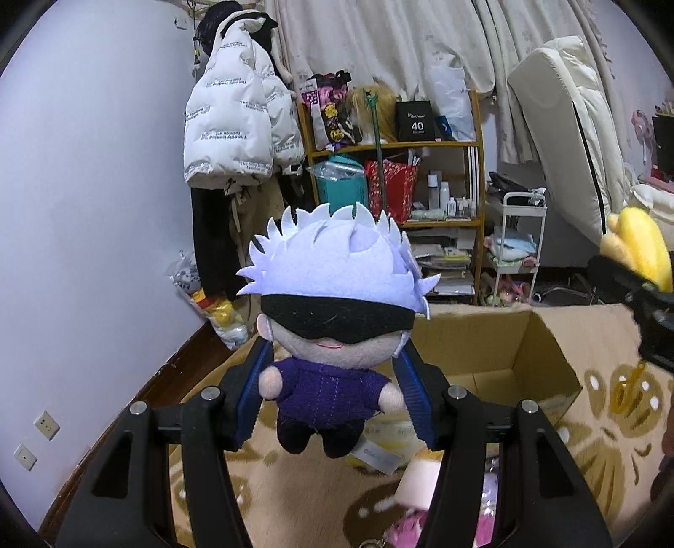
Input: how far is it the cluttered wooden shelf near (x=421, y=190) to the white cart near (x=518, y=249)
I need it in meters.
Output: ~0.492 m.
Input: how far is it the small plush doll near (x=333, y=325) to the open cardboard box near (x=506, y=350)
I need it in meters.
Output: ~0.328 m.
Input: how far is it the hanging white jacket near (x=236, y=127) to point (x=546, y=357)
I need it in meters.
Output: ~0.858 m.
Input: how far is it point (x=339, y=398) to point (x=447, y=229)
I need it in meters.
Output: ~1.078 m.
Input: how far is it point (x=379, y=61) to point (x=390, y=116)
I need it in meters.
Output: ~0.347 m.
Input: how far is it point (x=373, y=57) to point (x=306, y=81)
I need it in meters.
Output: ~0.391 m.
